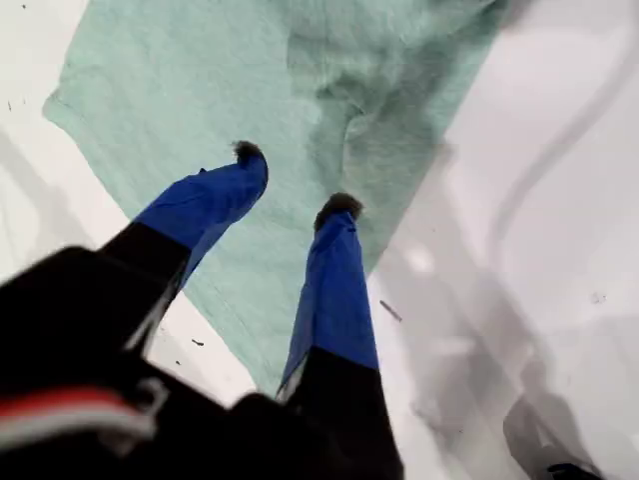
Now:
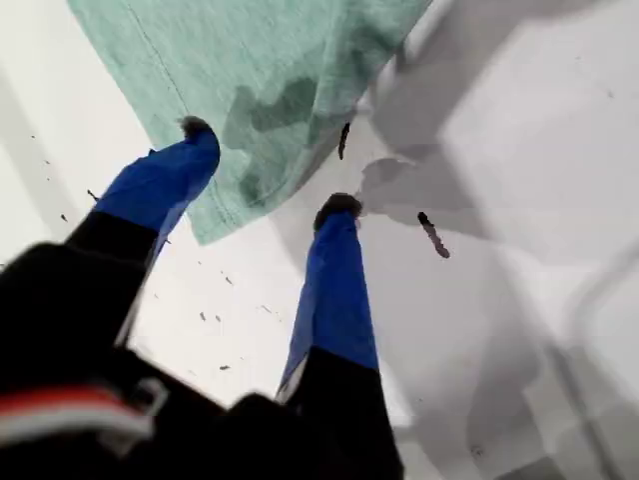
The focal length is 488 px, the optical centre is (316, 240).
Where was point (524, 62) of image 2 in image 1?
[414, 209]
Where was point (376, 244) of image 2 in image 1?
[375, 312]
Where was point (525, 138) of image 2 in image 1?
[425, 240]
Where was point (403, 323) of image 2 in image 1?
[402, 355]
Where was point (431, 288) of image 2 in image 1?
[410, 328]
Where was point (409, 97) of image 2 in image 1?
[371, 233]
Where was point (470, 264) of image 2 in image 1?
[424, 308]
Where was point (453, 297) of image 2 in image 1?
[422, 329]
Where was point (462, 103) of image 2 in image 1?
[395, 231]
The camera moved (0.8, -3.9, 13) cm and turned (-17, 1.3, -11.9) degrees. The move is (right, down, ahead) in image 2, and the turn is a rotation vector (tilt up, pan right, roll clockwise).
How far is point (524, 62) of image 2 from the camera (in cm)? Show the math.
Same point in image 1: (414, 209)
Lens distortion: small
Without the rotation = (414, 209) rotated by (17, -1.3, 11.9) degrees = (428, 80)
Parallax in x = 428 − 524 = -96 px
Pixels from centre = 428 − 316 = 112 px
Depth = (focal length × move right − pixels from centre × move ahead) ÷ parallax = (488 × 0.8 − 112 × 13) ÷ (-96) = (390.4 − 1456) ÷ (-96) = -1065.6 ÷ (-96) = 11.1 cm
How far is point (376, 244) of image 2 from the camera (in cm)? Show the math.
Same point in image 1: (375, 312)
Lens distortion: small
Without the rotation = (375, 312) rotated by (17, -1.3, 11.9) degrees = (363, 177)
Parallax in y = 177 − 244 = -67 px
Pixels from centre = 177 − 240 = -63 px
Depth = (focal length × move down − pixels from centre × move ahead) ÷ parallax = (488 × (-3.9) − (-63) × 13) ÷ (-67) = (-1903.2 − (-819)) ÷ (-67) = -1084.2 ÷ (-67) = 16.2 cm
